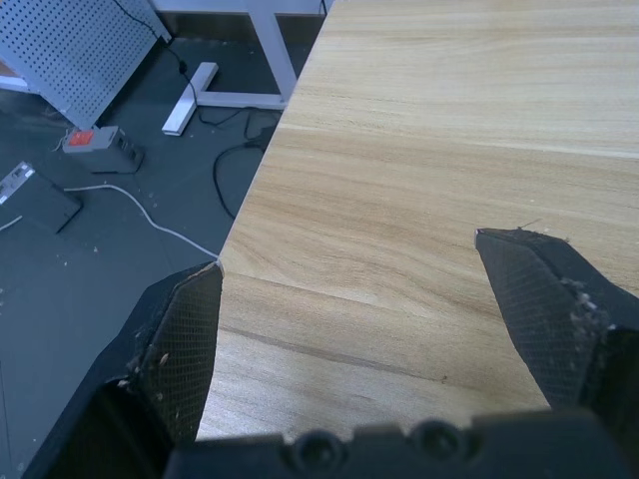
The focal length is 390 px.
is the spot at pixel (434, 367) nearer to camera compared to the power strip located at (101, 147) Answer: yes
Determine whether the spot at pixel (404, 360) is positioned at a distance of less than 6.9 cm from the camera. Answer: no
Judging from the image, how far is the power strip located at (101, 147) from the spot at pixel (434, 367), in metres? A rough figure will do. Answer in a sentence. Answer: The 3D distance between the power strip located at (101, 147) and the spot at pixel (434, 367) comes to 1.19 m.
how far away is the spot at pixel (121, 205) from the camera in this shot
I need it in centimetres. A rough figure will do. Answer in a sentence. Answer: From where the picture was taken, the spot at pixel (121, 205) is about 116 cm away.
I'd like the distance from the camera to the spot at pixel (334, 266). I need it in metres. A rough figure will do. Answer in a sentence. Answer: Seen from the camera, the spot at pixel (334, 266) lies at a depth of 0.17 m.
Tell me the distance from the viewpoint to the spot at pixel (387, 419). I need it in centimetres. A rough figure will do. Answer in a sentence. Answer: The spot at pixel (387, 419) appears at a camera distance of 14 cm.
